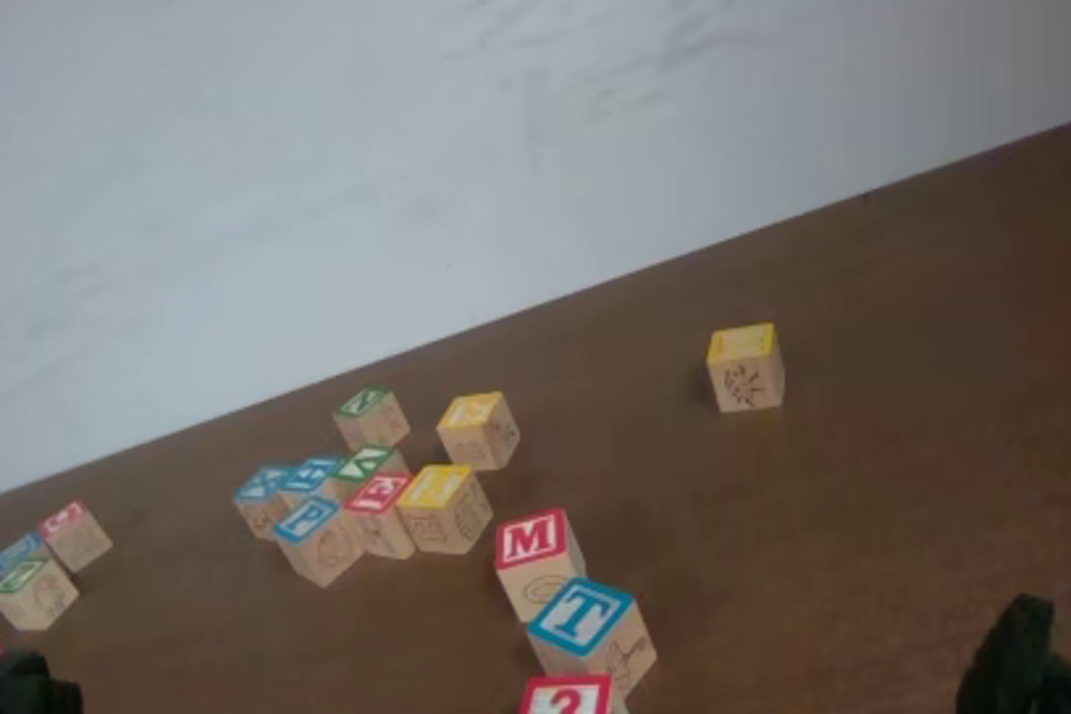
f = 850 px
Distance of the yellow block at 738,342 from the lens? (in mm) Roughly 425 mm.
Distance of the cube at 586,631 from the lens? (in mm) Roughly 299 mm.
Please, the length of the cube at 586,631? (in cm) close to 4.6 cm
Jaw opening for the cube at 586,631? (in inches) I'd put it at 1.3 in.
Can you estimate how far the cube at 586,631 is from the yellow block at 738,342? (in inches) Around 7.5 in.
